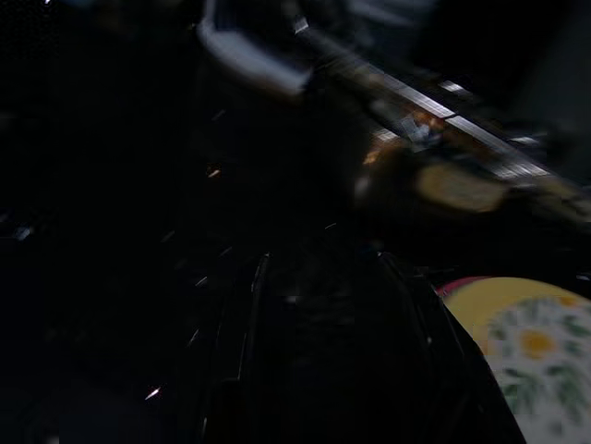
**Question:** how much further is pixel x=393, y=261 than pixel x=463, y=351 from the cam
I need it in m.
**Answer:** approx. 0.026 m

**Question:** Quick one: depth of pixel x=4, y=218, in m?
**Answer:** approx. 0.177 m

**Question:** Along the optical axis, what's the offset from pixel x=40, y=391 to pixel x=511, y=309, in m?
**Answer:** approx. 0.098 m

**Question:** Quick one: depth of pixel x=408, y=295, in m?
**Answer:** approx. 0.081 m

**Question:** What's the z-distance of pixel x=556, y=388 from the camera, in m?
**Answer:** approx. 0.193 m

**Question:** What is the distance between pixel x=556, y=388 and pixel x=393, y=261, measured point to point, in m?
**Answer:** approx. 0.171 m

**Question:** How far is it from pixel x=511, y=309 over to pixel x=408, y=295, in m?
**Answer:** approx. 0.185 m

